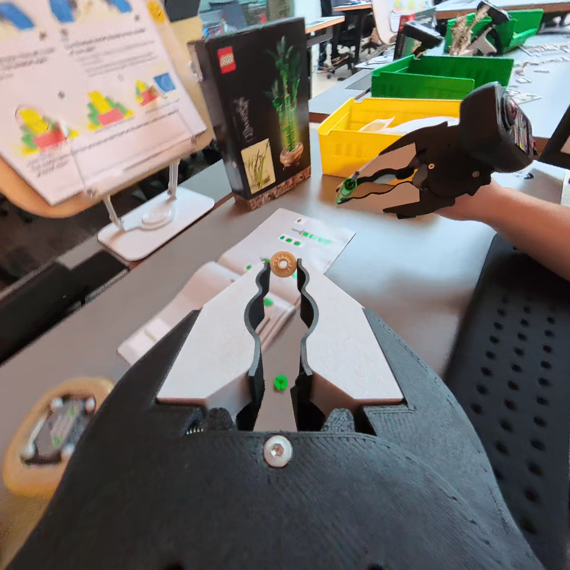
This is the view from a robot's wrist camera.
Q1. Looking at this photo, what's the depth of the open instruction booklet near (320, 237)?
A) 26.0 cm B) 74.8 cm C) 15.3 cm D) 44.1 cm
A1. D

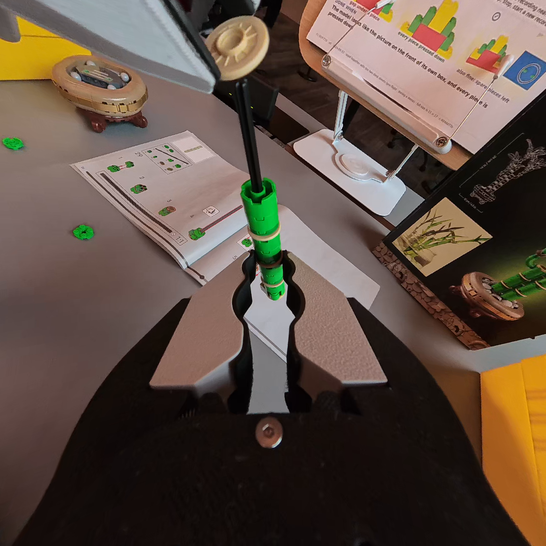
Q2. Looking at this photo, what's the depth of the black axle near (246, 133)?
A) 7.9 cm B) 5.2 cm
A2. A

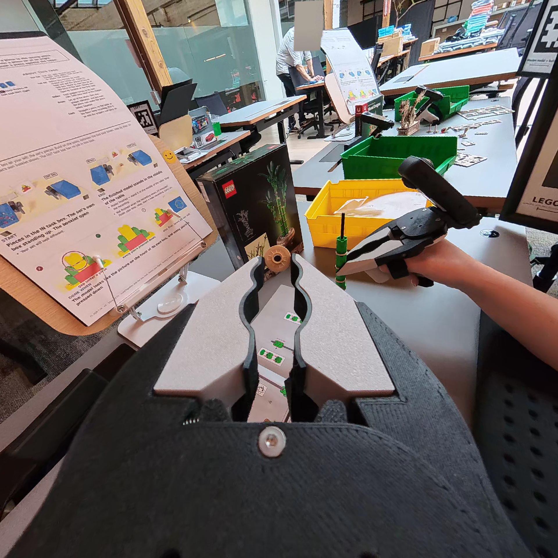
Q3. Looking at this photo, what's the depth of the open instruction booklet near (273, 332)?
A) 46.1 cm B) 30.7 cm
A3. A

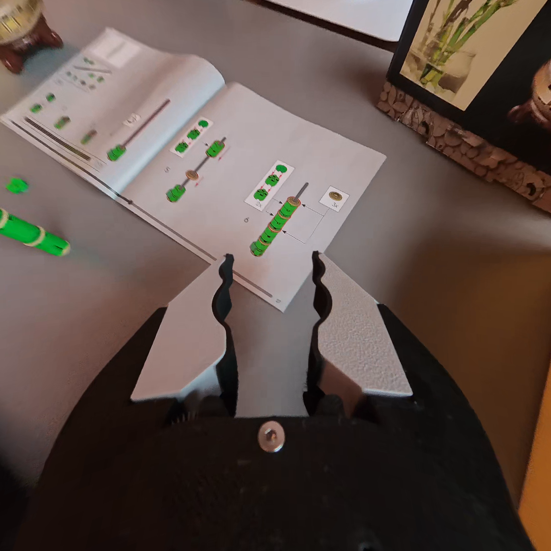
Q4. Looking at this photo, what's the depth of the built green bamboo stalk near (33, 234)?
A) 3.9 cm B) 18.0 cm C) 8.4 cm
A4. B

